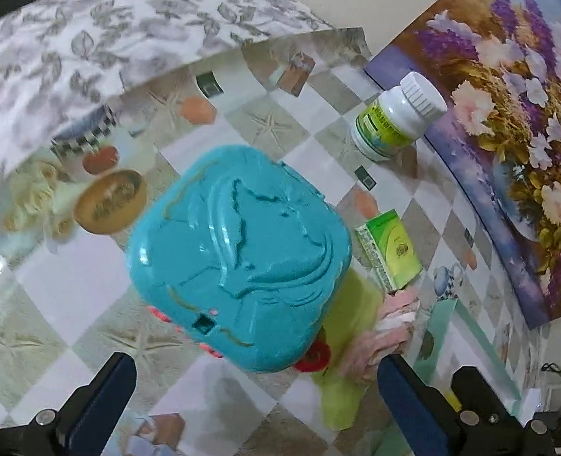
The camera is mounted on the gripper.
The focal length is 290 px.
1. Need to know the nearer one: the teal plastic embossed box seen at 241,254 or pixel 10,209.
It's the teal plastic embossed box seen at 241,254.
2. In this image, which is closer: pixel 228,367 or pixel 314,137?
Pixel 228,367 is nearer the lens.
3. I want the one farther from the camera, pixel 438,292 or pixel 67,275.
Pixel 438,292 is deeper.
